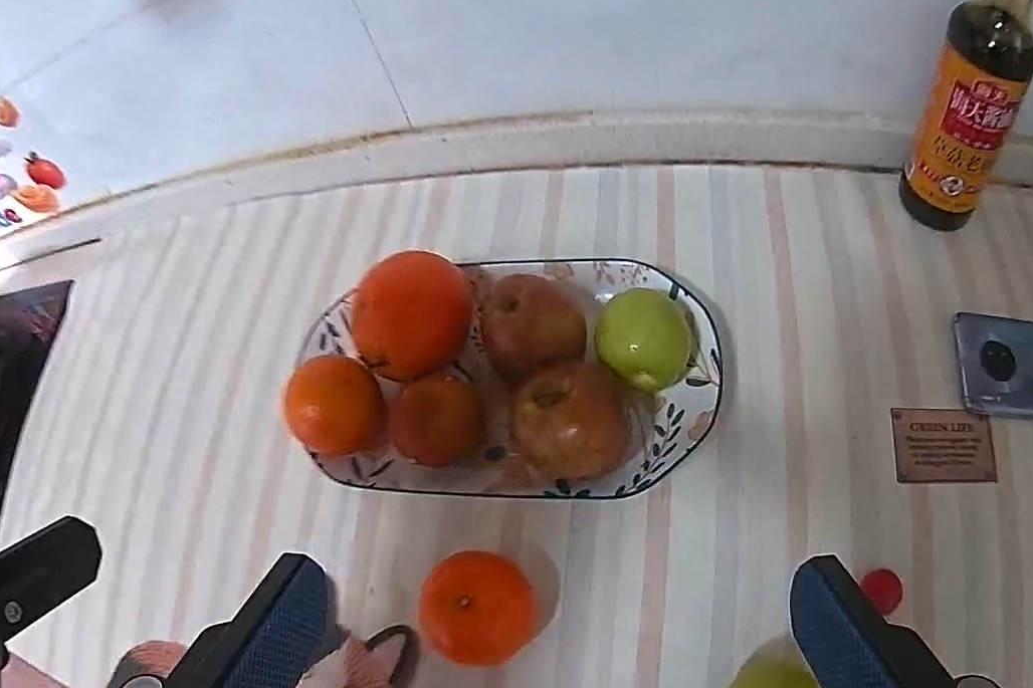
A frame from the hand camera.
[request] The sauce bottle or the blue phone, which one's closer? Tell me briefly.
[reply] Should be the sauce bottle.
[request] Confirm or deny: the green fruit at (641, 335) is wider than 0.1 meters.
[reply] No
